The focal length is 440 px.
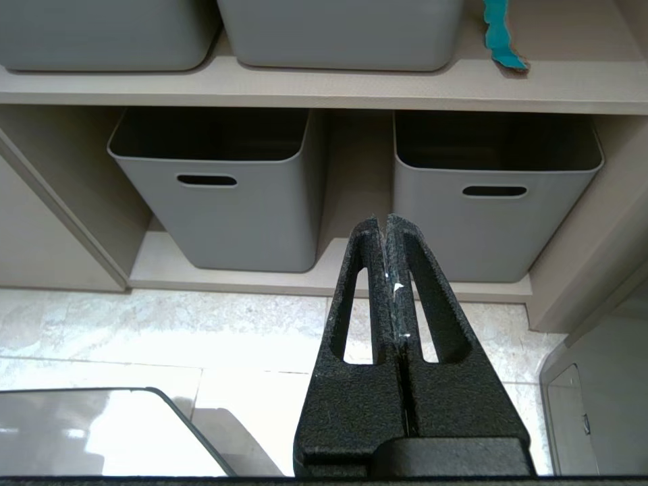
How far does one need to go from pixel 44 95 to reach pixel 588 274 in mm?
710

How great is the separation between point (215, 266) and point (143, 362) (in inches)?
8.11

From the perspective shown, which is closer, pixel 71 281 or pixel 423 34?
pixel 423 34

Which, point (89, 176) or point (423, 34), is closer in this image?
point (423, 34)

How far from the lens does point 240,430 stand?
70.5 centimetres

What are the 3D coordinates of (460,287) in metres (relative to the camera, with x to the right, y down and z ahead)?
(0.244, 0.080, 0.770)

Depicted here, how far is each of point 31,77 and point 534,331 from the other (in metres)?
0.82

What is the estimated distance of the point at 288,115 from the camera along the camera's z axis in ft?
2.77

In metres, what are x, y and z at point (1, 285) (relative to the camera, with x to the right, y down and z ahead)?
(-0.616, 0.081, 0.863)

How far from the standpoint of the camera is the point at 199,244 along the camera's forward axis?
0.75m

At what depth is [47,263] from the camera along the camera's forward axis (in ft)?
2.54

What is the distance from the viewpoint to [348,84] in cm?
45.4

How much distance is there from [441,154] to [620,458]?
57.3cm

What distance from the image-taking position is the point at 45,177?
0.60 m

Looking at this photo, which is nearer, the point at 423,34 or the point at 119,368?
the point at 423,34

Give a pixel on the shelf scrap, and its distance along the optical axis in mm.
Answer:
(500,36), 464 mm

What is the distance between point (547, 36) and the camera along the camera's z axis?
0.48 meters

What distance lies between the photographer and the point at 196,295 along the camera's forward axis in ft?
2.77
